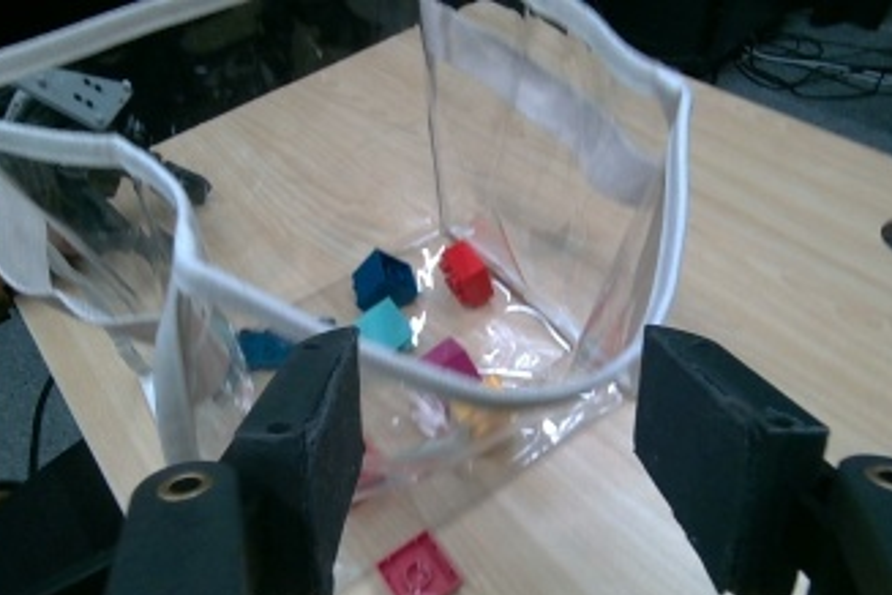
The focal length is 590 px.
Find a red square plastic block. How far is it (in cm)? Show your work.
Location: (418, 574)
Edges: (393, 593), (446, 558)
Span in pixels = sqrt((446 - 393)**2 + (593 - 558)**2) = 64 px
Actual span ~ 3.0 cm
Distance from the camera = focal length * actual span / span in pixels = 590 * 3.0 / 64 = 27.7 cm
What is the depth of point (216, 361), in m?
0.19
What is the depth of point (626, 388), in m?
0.35
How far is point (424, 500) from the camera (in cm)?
32.2
